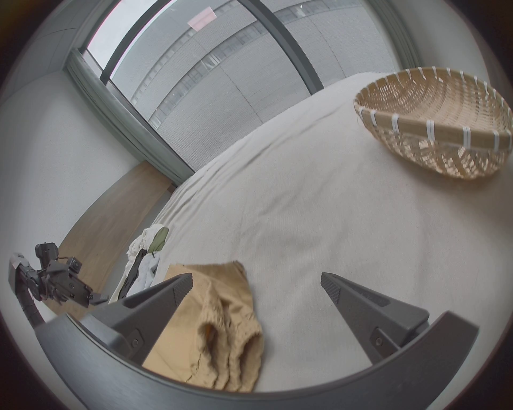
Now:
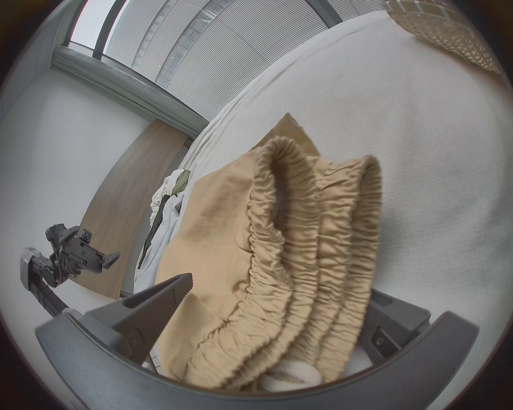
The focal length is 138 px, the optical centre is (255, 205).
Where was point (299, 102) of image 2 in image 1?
[256, 220]
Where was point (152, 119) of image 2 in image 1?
[141, 159]
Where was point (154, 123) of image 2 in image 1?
[141, 164]
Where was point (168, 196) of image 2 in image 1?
[145, 252]
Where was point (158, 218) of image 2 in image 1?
[134, 272]
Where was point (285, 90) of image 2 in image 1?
[252, 189]
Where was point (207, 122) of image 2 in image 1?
[192, 171]
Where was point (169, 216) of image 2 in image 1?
[145, 275]
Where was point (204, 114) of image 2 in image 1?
[190, 163]
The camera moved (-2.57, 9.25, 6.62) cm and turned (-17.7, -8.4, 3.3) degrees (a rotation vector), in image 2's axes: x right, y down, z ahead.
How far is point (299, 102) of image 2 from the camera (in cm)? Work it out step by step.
In image 1: (256, 220)
Lens distortion: too large to triangulate
Estimated depth: about 15.7 cm
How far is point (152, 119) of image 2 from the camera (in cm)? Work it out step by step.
In image 1: (141, 159)
Lens distortion: too large to triangulate
Estimated depth: about 99.3 cm
